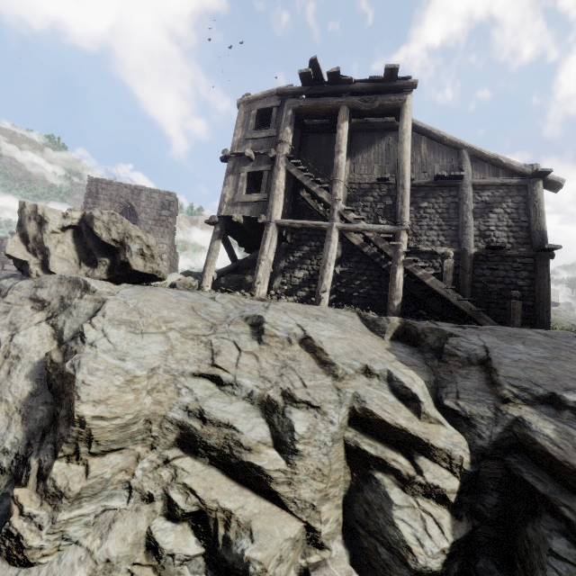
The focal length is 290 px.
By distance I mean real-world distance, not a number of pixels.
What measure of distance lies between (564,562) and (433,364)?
356 cm

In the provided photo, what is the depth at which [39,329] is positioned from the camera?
18.8 feet

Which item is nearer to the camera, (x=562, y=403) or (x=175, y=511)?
(x=175, y=511)

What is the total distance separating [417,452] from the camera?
16.0 ft

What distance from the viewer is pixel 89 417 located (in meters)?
3.93

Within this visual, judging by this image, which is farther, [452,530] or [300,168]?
[300,168]

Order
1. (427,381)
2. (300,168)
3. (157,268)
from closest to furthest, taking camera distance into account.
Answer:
(427,381) < (157,268) < (300,168)

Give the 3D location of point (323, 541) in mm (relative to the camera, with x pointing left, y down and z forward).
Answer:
(-545, 3886, 4418)

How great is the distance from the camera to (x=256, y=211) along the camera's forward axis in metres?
11.3

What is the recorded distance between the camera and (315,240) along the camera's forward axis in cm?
1267

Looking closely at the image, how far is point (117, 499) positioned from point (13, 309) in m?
5.02

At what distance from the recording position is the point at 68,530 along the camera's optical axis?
146 inches

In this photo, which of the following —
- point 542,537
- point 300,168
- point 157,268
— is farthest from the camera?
point 300,168

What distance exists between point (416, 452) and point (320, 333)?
8.87 feet

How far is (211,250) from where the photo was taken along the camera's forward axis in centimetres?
1132

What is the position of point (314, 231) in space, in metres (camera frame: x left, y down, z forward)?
(-1.18, -2.49, 12.77)

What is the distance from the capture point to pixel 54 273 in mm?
7172

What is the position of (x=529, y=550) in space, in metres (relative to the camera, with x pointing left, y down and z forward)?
(-3.50, 3.80, 4.18)

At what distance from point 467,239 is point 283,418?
33.7 feet

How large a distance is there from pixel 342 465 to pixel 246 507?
1.74 m

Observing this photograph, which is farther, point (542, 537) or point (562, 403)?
point (562, 403)

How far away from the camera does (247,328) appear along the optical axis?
6.24m

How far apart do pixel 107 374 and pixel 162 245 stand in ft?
62.0
